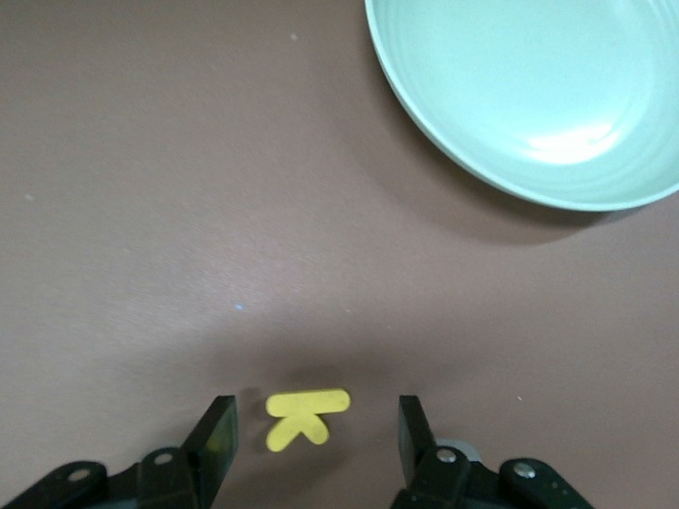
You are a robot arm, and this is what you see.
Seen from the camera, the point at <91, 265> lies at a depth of 16.8 cm.
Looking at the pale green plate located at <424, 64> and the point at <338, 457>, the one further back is the pale green plate located at <424, 64>.
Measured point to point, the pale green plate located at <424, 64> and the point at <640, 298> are 16.3 cm apart.
